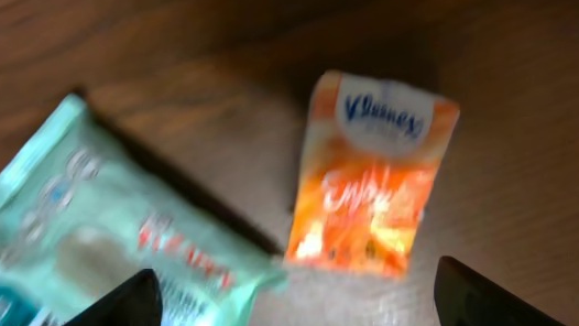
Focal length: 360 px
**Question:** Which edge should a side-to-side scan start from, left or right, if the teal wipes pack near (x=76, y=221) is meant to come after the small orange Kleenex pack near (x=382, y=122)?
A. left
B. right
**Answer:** B.

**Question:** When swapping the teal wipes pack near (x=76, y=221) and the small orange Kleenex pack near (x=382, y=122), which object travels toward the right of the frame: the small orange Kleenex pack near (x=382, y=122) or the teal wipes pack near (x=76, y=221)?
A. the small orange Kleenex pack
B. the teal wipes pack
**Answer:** B.

